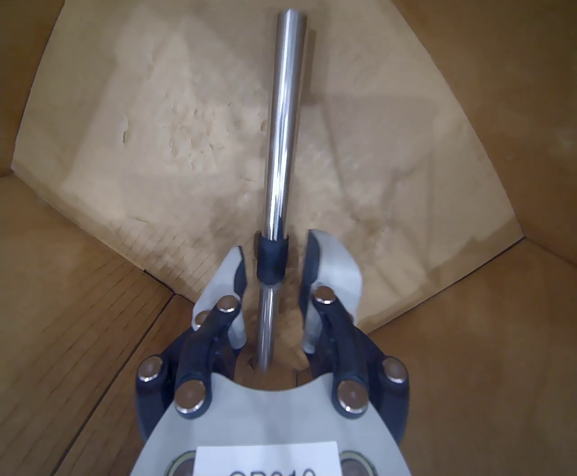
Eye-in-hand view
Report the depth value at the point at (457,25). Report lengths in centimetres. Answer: Approximately 7 centimetres
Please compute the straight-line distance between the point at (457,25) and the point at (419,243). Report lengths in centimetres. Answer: Approximately 12 centimetres
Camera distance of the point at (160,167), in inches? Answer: Approximately 5 inches
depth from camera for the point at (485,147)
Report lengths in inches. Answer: Approximately 5 inches
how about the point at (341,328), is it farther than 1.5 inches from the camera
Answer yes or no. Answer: Yes
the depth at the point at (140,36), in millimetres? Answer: Approximately 97 millimetres
